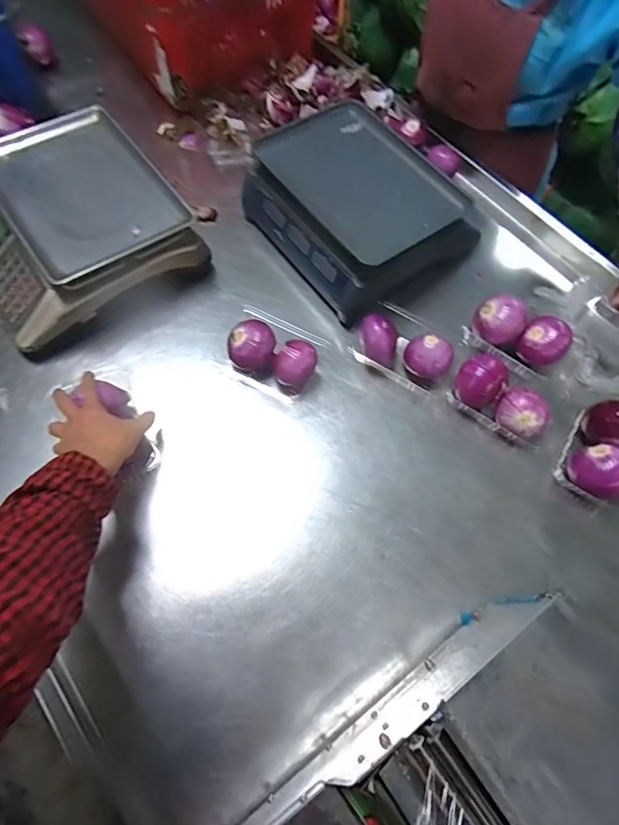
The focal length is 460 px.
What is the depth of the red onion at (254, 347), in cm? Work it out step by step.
Opposite edges: (252, 319), (252, 375)
True span ≈ 9.2 cm
Span in the image = 375 - 319 = 56 px
Distance = focal length × true span / span in the image = 460 × 9.2 / 56 = 75.6 cm
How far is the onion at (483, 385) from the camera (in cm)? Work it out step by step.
Opposite edges: (496, 357), (463, 404)
True span ≈ 9.2 cm
Span in the image = √((496 - 463)² + (404 - 357)²) = 57 px
Distance = focal length × true span / span in the image = 460 × 9.2 / 57 = 74.2 cm
